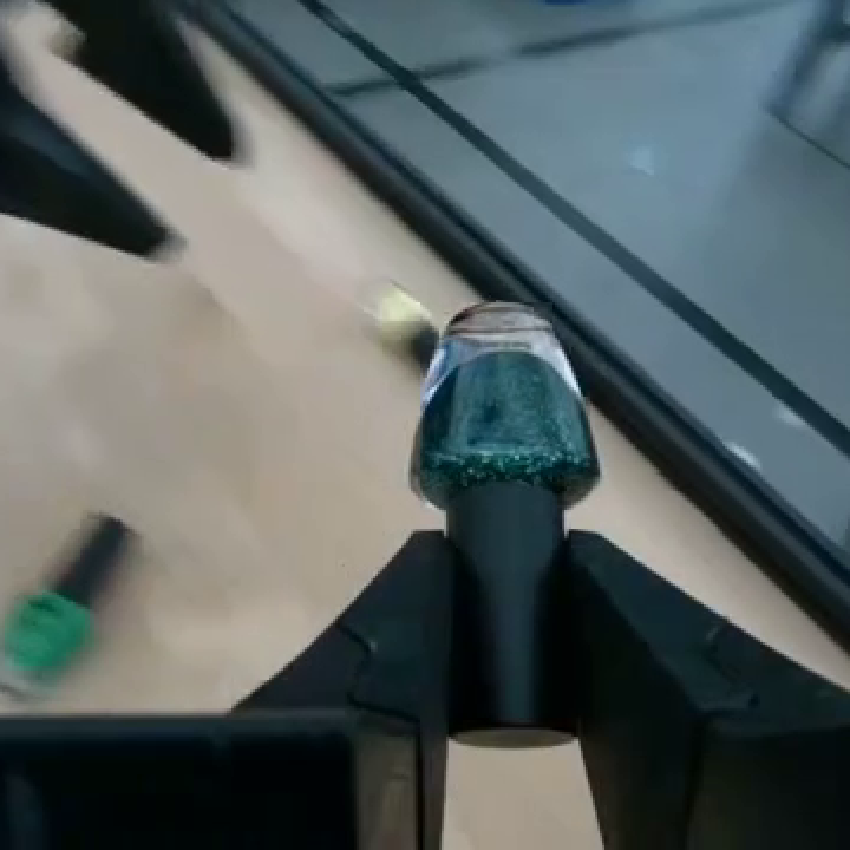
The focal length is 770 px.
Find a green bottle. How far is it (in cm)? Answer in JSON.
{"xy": [501, 433], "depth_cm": 10.4}
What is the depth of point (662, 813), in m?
0.07
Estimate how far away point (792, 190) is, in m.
2.11
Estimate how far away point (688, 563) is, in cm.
30.1
